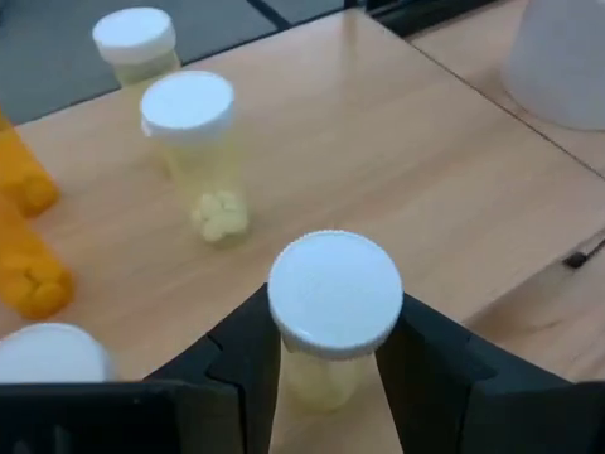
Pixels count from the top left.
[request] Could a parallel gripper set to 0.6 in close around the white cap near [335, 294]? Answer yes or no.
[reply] no
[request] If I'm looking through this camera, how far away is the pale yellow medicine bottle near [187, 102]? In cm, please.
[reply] ~11.3 cm
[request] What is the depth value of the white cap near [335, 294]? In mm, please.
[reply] ~84 mm
